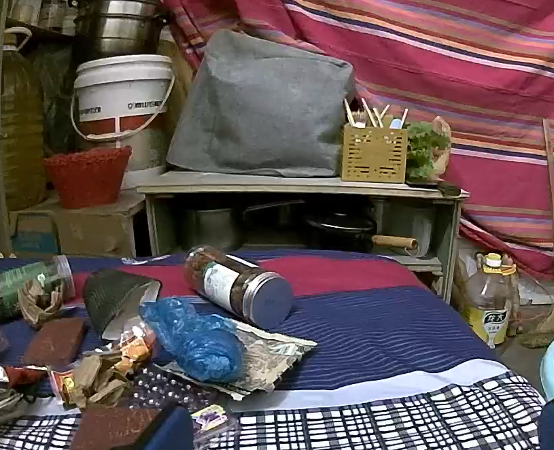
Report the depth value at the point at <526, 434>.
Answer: ~9.0 inches
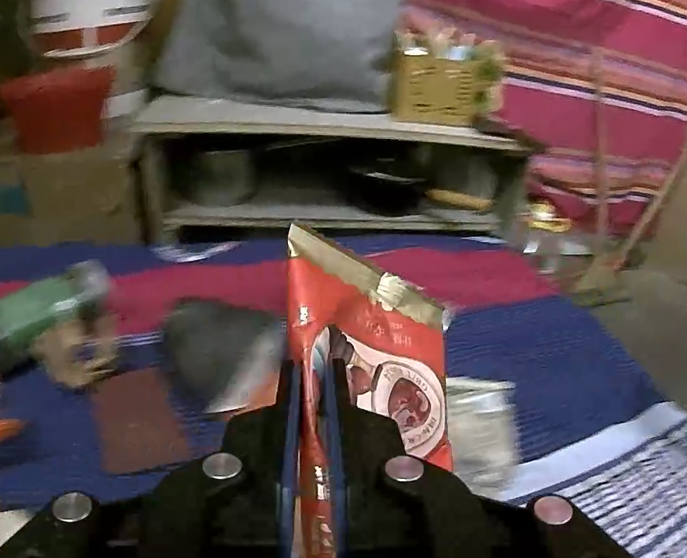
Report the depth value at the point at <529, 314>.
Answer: ~17.8 inches
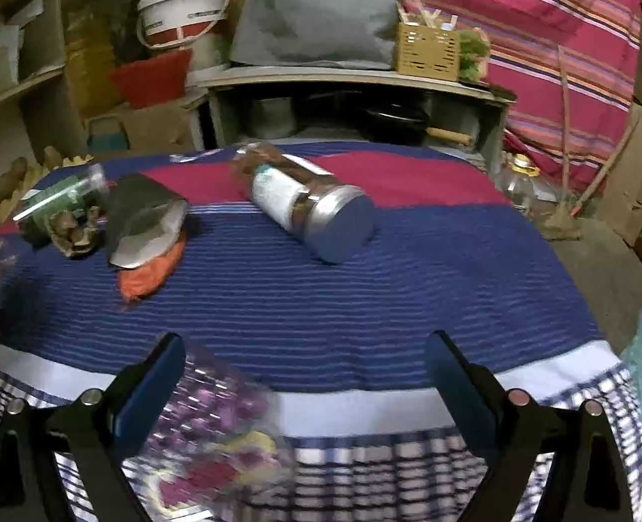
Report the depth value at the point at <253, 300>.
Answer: ~8.2 inches
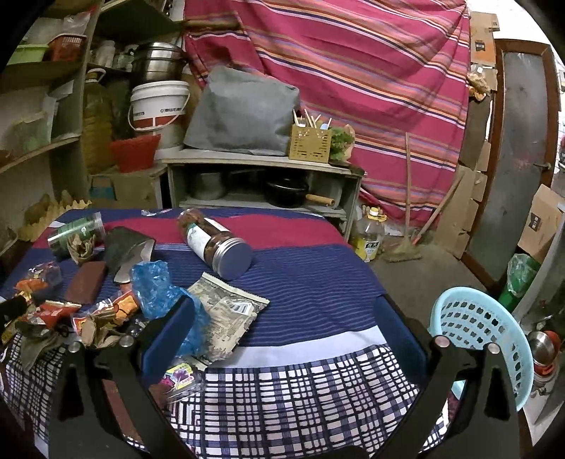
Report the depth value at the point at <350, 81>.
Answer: ~36.2 inches
